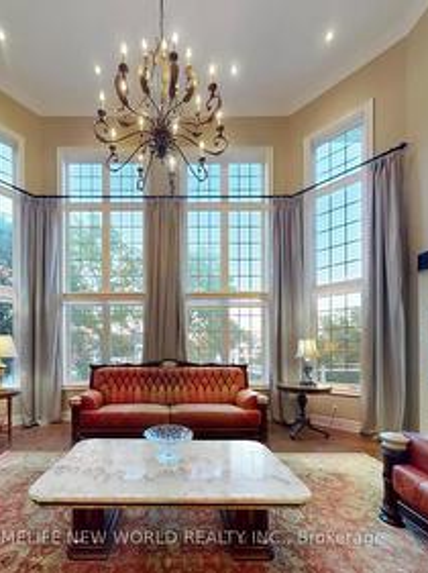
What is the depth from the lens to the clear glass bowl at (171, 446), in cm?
298.6
